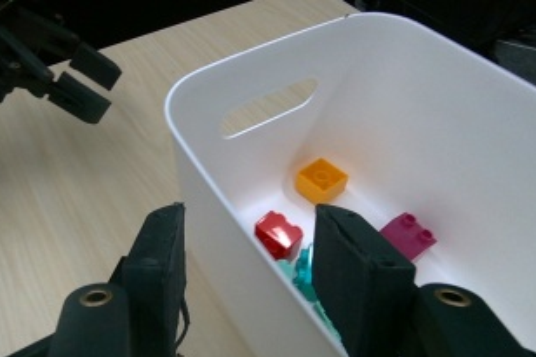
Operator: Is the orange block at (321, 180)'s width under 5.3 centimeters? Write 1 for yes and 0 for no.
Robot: 1
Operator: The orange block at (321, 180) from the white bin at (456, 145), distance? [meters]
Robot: 0.105
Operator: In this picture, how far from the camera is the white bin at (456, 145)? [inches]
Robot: 9.8
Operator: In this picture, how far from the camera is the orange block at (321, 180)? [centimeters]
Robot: 32.6
